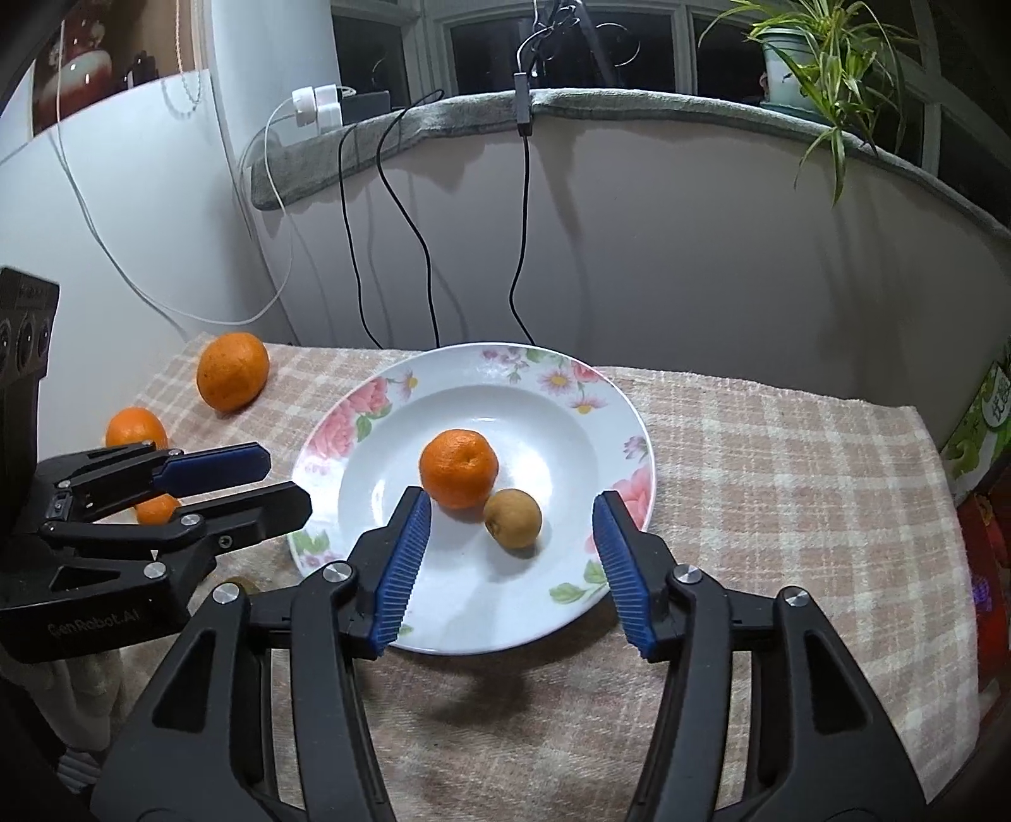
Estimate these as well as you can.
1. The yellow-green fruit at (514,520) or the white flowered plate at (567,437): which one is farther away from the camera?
the white flowered plate
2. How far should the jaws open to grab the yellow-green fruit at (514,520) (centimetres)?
approximately 2.6 centimetres
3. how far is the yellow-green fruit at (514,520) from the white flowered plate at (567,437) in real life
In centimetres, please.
approximately 6.1 centimetres
